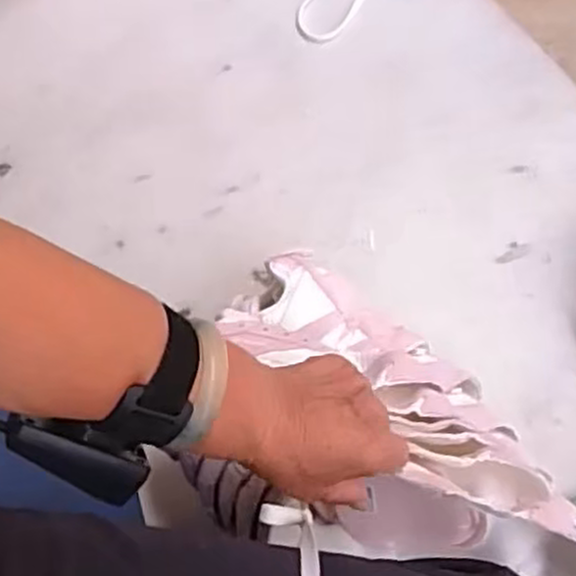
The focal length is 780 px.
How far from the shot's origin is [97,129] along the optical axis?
89.0 centimetres

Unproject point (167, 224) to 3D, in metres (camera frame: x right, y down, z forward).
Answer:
(-0.129, -0.066, 0.838)

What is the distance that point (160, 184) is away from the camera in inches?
33.78

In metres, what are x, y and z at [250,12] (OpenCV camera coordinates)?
(-0.045, -0.326, 0.951)

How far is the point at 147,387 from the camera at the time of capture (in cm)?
34.7

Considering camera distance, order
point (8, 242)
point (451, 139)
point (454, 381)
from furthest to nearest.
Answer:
point (451, 139) → point (454, 381) → point (8, 242)

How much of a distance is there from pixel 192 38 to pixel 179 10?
0.161 feet

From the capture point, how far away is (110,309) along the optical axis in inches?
12.88

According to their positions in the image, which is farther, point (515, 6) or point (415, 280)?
point (515, 6)

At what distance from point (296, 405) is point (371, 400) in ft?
0.147

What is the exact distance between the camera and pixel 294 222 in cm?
83.5

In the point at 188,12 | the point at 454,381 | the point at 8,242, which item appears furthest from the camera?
the point at 188,12

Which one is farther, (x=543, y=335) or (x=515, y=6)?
(x=515, y=6)

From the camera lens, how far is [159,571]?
33.8 centimetres

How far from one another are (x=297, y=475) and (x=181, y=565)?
91 mm

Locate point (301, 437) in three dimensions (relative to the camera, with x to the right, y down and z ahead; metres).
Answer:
(0.007, 0.078, 0.401)

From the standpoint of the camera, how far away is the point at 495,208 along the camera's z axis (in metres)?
0.830

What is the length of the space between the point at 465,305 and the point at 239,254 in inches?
9.43

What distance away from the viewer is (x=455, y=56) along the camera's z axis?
0.894 metres

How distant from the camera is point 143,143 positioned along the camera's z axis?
2.880ft

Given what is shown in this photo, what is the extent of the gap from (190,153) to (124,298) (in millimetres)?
553

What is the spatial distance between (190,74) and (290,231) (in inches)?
9.26

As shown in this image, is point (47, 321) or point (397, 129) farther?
point (397, 129)
